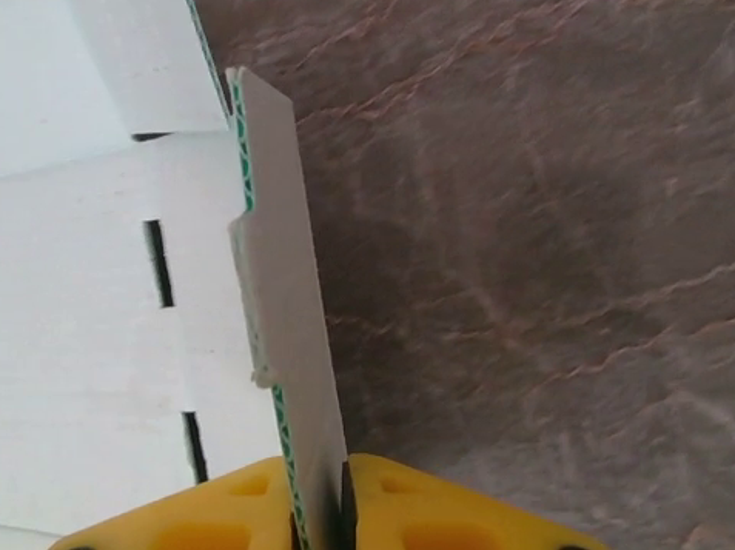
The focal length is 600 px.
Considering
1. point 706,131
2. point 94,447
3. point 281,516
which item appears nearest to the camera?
point 281,516

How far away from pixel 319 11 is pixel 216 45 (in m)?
0.03

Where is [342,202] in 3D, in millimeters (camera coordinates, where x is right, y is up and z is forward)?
(-6, 17, 144)

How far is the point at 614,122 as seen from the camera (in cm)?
12.6

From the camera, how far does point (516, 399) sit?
13.6cm

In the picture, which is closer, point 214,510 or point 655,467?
point 214,510

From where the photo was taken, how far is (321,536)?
0.261 feet

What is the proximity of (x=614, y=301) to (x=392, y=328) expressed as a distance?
4.8 cm

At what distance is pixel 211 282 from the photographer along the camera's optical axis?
5.34 inches

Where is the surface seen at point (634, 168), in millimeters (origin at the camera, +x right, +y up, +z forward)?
(54, 22, 126)

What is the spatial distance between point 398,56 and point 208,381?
87 millimetres

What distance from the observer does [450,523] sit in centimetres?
7.1

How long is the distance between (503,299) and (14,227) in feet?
0.42

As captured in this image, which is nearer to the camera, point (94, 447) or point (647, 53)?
point (647, 53)

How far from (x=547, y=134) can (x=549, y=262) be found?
2.7 cm

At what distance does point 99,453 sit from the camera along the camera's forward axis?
6.14 inches

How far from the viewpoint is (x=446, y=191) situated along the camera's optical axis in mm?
137

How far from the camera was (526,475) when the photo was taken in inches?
5.40

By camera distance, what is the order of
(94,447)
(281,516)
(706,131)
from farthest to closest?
(94,447) > (706,131) > (281,516)

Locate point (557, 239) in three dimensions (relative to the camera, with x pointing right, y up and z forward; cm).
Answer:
(4.0, 0.8, 13.1)

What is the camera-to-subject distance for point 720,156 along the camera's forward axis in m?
0.12
